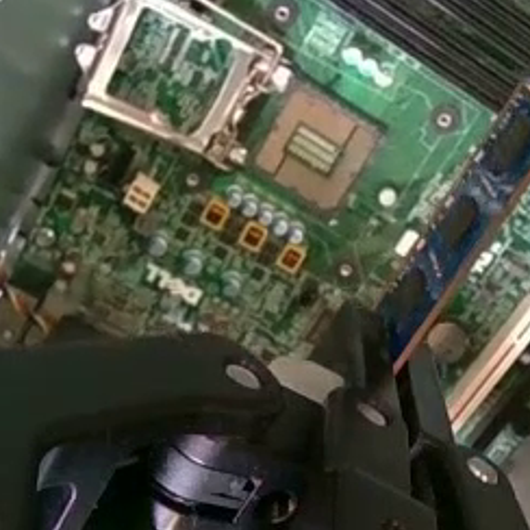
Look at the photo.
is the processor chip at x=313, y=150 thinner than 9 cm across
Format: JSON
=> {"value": true}
